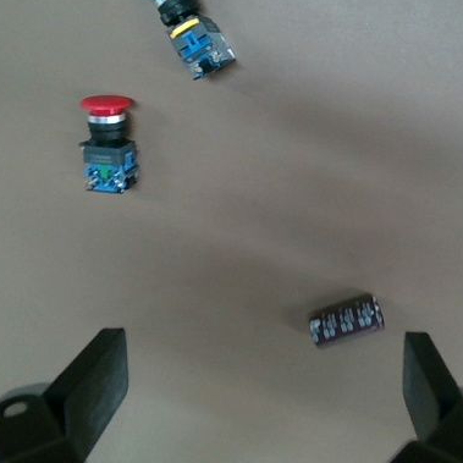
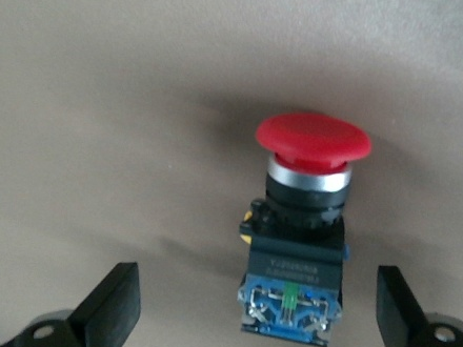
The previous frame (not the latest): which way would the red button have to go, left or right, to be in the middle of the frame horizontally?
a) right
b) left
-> a
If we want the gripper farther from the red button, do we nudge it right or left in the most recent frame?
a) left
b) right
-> a
